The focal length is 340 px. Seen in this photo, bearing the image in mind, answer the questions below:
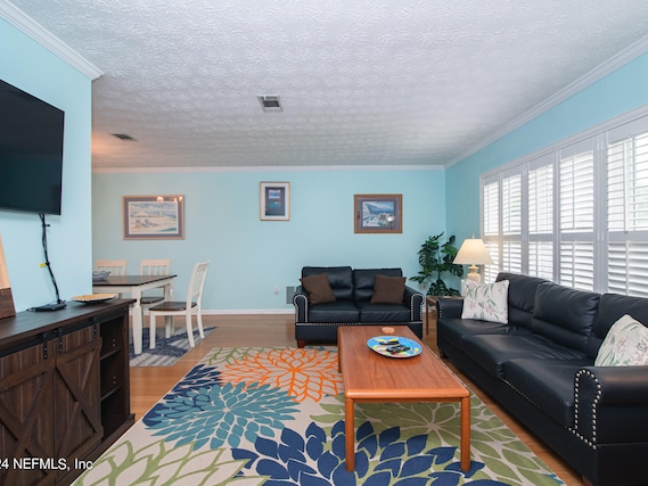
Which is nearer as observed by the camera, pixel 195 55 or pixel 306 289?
pixel 195 55

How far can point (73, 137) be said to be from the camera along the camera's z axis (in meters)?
2.41

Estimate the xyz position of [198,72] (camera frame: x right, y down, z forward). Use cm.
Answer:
(-96, -132, 261)

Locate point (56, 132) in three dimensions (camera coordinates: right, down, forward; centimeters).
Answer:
(-166, -69, 214)

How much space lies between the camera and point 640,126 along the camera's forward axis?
7.45 ft

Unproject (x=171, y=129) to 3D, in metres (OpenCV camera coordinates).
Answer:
(-1.74, -1.31, 3.90)

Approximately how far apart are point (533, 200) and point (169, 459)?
12.5 feet

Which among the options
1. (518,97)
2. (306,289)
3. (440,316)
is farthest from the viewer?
(306,289)

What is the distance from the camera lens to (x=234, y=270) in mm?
5803

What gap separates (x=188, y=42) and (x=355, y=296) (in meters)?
3.56

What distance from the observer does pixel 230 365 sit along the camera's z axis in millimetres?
3410

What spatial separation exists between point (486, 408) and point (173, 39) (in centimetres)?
339

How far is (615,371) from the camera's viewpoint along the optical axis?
61.8 inches

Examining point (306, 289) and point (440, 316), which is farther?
point (306, 289)

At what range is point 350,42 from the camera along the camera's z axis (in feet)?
7.19

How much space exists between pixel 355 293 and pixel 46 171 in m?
3.65

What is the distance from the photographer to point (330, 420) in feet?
7.69

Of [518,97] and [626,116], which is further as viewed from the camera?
[518,97]

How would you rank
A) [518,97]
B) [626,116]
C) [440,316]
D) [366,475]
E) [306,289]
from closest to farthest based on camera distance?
[366,475], [626,116], [518,97], [440,316], [306,289]

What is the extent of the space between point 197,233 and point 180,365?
2837 mm

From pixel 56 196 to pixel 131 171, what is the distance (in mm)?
4046

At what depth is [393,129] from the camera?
12.8 feet

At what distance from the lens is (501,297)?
3.32m
